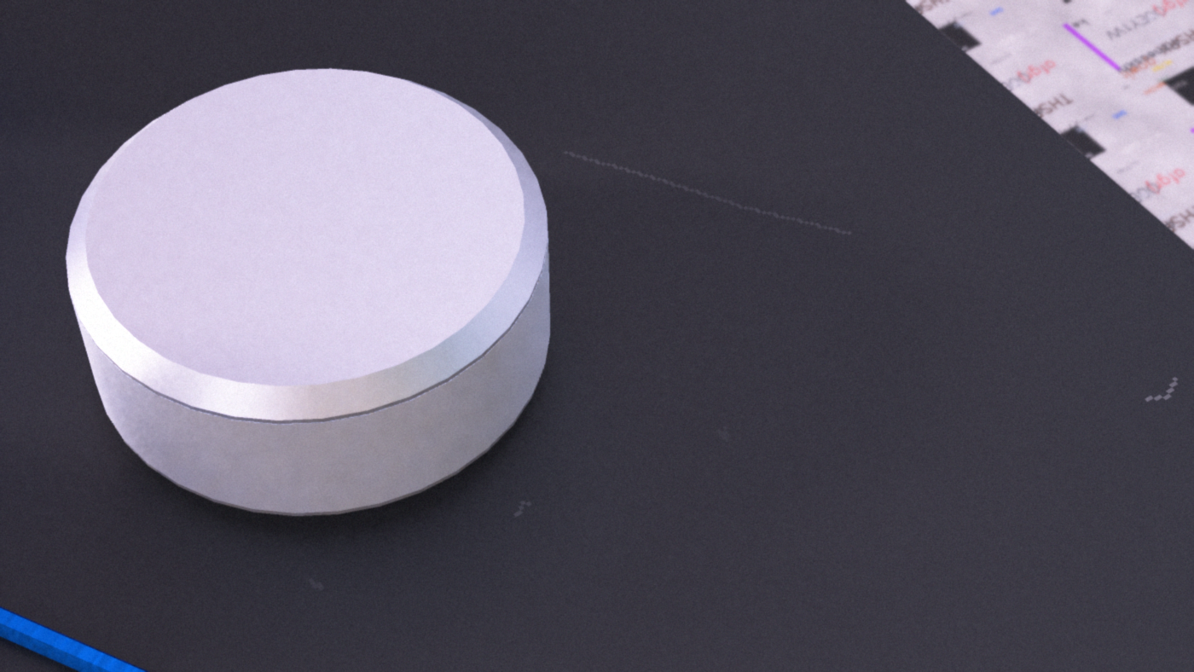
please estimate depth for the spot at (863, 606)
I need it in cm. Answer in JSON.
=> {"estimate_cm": 35.0}
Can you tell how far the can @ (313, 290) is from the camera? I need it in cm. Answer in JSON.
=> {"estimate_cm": 35.0}
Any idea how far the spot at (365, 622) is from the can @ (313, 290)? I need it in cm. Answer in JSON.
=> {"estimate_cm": 5.7}
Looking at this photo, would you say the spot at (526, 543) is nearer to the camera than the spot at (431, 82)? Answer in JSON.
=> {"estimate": true}
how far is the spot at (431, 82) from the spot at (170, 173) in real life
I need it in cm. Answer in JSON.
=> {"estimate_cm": 8.3}
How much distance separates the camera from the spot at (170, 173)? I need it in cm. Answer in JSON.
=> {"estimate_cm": 36.8}
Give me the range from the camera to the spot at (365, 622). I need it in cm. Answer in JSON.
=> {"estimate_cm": 34.7}
